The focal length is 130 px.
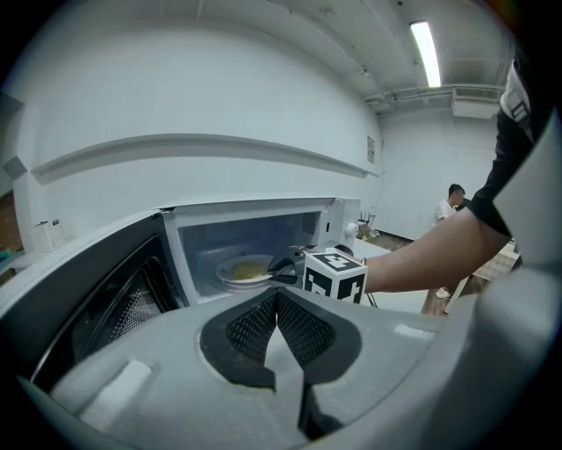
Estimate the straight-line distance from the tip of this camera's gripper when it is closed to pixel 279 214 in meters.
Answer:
0.152

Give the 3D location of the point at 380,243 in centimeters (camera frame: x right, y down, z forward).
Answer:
(220.2, 42.4, 243.5)

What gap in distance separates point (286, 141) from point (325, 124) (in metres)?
0.749

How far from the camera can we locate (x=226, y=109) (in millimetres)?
889

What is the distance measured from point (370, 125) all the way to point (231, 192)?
10.303 ft

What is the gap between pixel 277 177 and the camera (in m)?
1.471

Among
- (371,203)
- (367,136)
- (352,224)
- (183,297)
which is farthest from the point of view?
(371,203)

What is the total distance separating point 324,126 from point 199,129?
4.890ft

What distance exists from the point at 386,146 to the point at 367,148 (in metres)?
0.953

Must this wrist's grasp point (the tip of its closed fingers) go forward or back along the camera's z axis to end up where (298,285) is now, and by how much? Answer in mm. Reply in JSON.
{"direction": "forward", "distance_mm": 120}

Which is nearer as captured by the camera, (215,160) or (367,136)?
(215,160)

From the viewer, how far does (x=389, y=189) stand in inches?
102.61

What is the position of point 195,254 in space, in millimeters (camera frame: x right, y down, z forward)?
(-277, 104, 396)

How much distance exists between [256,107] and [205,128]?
1.743 ft

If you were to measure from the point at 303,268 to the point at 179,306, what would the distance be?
8.03 inches

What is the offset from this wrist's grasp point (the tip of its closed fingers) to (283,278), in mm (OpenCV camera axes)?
(2, 61, 156)

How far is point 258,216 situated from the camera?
0.225 m

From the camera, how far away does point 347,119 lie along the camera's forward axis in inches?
66.58

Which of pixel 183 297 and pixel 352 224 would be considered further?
pixel 352 224

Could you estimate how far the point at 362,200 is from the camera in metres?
2.600

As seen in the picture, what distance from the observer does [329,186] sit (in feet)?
6.462

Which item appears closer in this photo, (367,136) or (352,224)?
(352,224)

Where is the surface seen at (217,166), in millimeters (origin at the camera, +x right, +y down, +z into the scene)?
(-567, -529, 1116)

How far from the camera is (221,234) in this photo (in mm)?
467

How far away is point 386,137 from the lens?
93.01 inches

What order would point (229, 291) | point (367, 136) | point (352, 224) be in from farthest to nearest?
point (367, 136)
point (352, 224)
point (229, 291)

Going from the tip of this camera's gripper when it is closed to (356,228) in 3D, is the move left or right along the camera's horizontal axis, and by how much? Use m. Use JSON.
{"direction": "right", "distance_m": 0.189}
